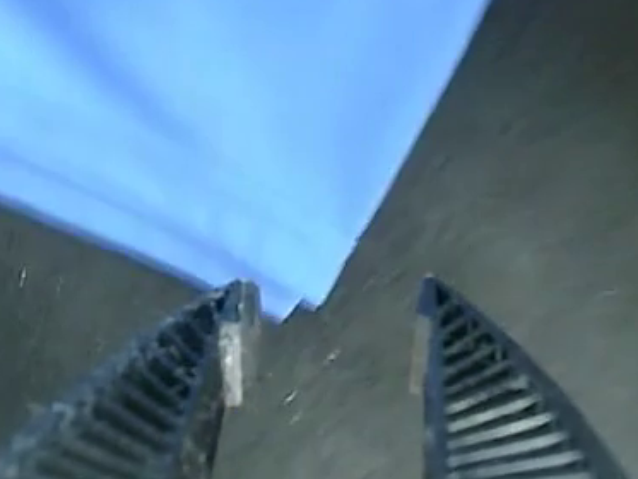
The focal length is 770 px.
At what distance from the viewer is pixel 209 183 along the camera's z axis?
20.1 centimetres

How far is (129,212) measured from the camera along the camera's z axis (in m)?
0.203

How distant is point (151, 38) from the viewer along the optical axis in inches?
7.33

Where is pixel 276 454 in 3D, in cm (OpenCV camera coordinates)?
(-1.3, 6.3, 23.3)

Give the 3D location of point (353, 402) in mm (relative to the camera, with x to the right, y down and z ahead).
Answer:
(10, 47, 228)

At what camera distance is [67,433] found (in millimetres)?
95

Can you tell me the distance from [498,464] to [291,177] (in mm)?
119

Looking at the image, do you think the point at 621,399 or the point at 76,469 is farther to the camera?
the point at 621,399

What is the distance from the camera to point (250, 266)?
0.210 meters

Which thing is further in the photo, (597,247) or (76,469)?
(597,247)

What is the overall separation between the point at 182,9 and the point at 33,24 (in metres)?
0.036

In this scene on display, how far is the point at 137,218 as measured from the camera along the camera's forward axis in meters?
0.203

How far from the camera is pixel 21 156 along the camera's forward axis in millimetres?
195

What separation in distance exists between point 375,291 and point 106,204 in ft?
0.249

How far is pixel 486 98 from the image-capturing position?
0.643 ft

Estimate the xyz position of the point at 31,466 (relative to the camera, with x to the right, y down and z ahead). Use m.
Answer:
(-0.033, 0.026, 0.090)

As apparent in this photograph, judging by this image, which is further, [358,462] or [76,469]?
[358,462]

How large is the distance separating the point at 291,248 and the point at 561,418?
0.386 feet

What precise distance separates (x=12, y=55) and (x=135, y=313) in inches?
2.95

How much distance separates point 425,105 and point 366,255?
44 mm

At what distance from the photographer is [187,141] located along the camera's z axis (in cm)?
19.6
